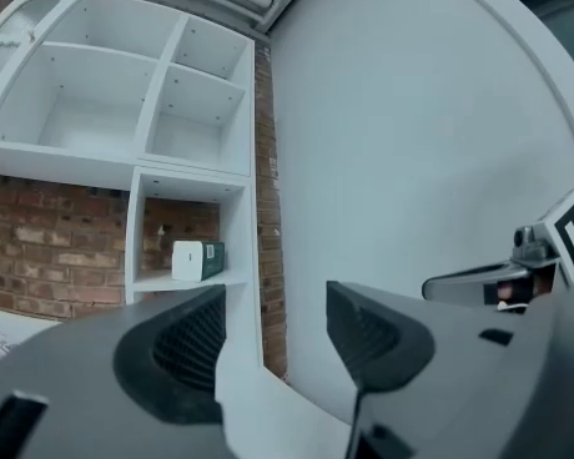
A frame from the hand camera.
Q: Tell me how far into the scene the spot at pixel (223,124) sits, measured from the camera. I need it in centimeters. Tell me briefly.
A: Close to 65.6 cm.
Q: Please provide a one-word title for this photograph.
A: Shelving
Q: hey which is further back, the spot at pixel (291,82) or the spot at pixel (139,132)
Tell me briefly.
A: The spot at pixel (291,82) is the more distant one.
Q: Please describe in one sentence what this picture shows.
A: The picture shows a gripper's two dark fingers in front of white shelving against a brick wall, with a small white and green box on one shelf and a large pale surface to the right.
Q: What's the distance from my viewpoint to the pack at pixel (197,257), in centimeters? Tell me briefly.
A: About 38.6 cm.
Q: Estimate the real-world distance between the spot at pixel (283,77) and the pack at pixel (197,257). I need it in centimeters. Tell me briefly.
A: It's about 110.9 cm.
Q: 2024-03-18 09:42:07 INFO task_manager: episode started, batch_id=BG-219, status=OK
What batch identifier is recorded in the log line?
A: The recorded batch identifier is BG-219.
